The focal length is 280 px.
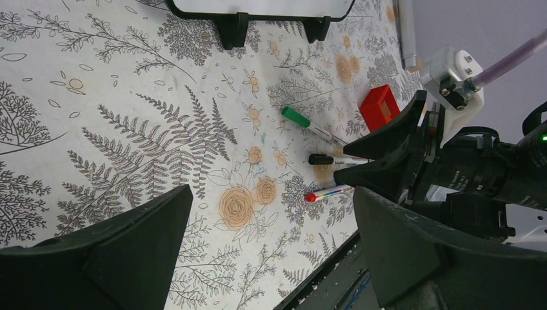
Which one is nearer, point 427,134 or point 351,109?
point 427,134

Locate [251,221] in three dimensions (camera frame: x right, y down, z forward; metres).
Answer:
(-0.023, 0.063, 0.275)

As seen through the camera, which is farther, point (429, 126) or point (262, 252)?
point (262, 252)

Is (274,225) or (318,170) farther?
(318,170)

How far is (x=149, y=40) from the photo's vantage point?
0.737 ft

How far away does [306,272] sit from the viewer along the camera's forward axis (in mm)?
322

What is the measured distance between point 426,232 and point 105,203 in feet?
0.638

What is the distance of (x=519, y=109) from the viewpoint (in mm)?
615

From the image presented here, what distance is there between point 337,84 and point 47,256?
16.12 inches

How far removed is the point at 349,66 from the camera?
1.473ft

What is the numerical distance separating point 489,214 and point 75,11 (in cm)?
54.1

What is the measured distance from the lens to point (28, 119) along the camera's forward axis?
0.547 feet

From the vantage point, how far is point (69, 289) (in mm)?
62

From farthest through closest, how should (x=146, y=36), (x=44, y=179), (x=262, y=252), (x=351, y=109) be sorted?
(x=351, y=109)
(x=262, y=252)
(x=146, y=36)
(x=44, y=179)

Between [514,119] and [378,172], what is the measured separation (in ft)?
1.820

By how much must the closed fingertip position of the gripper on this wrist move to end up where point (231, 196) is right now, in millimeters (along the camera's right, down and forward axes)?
(-38, 17, 113)

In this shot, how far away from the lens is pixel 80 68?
0.619 feet

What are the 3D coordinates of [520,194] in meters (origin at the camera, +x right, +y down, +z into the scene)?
(0.223, 0.033, 0.249)

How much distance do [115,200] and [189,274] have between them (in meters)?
0.084

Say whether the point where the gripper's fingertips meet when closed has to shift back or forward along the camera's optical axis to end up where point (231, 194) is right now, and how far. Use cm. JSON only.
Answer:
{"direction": "forward", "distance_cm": 11.4}

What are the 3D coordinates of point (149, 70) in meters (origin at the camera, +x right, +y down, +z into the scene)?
(-0.101, -0.071, 0.222)

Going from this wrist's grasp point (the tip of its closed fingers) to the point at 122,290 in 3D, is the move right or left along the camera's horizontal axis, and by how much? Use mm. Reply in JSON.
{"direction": "left", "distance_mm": 44}

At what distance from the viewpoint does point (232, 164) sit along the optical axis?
0.878ft

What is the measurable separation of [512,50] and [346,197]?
53.9cm

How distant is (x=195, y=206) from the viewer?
23.6cm

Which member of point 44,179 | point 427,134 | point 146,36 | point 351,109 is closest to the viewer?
point 44,179

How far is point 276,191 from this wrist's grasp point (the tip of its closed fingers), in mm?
155
